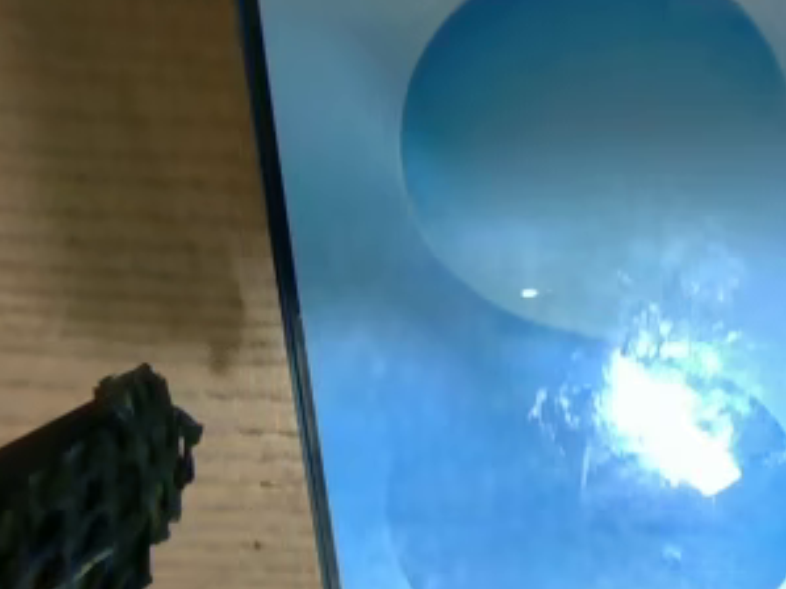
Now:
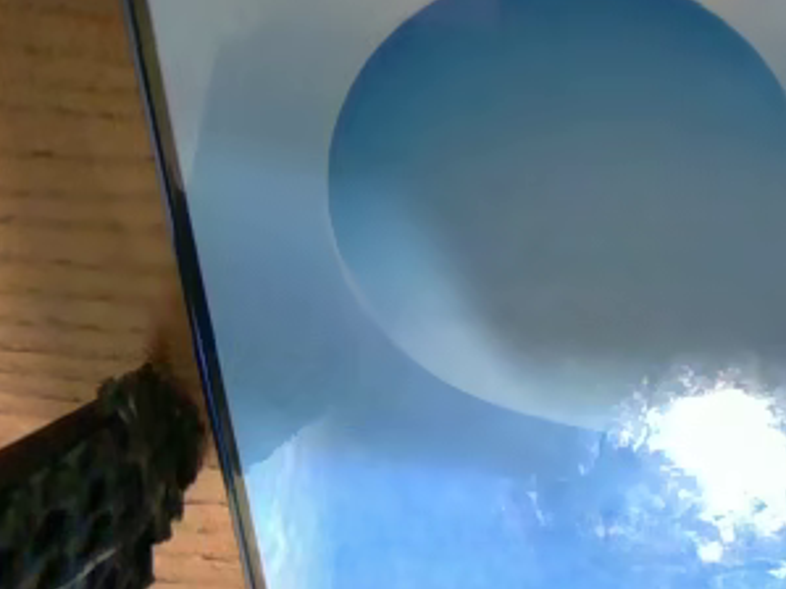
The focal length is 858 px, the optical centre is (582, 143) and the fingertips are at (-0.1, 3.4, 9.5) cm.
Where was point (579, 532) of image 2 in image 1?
[600, 433]
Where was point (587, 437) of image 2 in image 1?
[610, 348]
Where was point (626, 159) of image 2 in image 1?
[646, 107]
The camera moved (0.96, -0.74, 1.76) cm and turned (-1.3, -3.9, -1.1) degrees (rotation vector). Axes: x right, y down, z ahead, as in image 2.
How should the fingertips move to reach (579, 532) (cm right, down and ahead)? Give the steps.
Match in image 1: (600, 433)
Lens distortion: small
With the camera's turn undone = (600, 433) rotated by (1.3, 3.9, 1.1) degrees = (653, 413)
Disparity in y = 413 - 532 = -119 px
Pixels from centre = 413 - 143 = 270 px
Depth = (focal length * move down - pixels from centre * move ahead) / disparity = (858 * (-0.74) - 270 * 1.76) / (-119) = (-634.92 - 475.2) / (-119) = -1110.12 / (-119) = 9.3 cm
Right of the camera = (x - centre x) * depth / focal length = (579 - 582) * 9.3 / 858 = 0.0 cm
Down from the camera = (y - centre y) * depth / focal length = (532 - 143) * 9.3 / 858 = 4.2 cm
From the fingertips = (right, down, depth) - fingertips = (0.0, 4.2, 9.3) - (-0.1, 3.4, 9.5) = (0.1, 0.8, -0.2) cm
If I closed now, would that point be between the fingertips? yes
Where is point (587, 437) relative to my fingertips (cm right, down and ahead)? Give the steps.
Match in image 1: (610, 348)
Lens distortion: small
With the camera's turn undone = (610, 348) rotated by (1.3, 3.9, 1.1) degrees = (665, 329)
Disparity in y = 329 - 437 = -108 px
Pixels from centre = 329 - 143 = 186 px
Depth = (focal length * move down - pixels from centre * move ahead) / disparity = (858 * (-0.74) - 186 * 1.76) / (-108) = (-634.92 - 327.36) / (-108) = -962.28 / (-108) = 8.9 cm
Right of the camera = (x - centre x) * depth / focal length = (587 - 582) * 8.9 / 858 = 0.1 cm
Down from the camera = (y - centre y) * depth / focal length = (437 - 143) * 8.9 / 858 = 3.0 cm
From the fingertips = (right, down, depth) - fingertips = (0.1, 3.0, 8.9) - (-0.1, 3.4, 9.5) = (0.2, -0.4, -0.6) cm
If I closed now, would that point be between the fingertips? yes
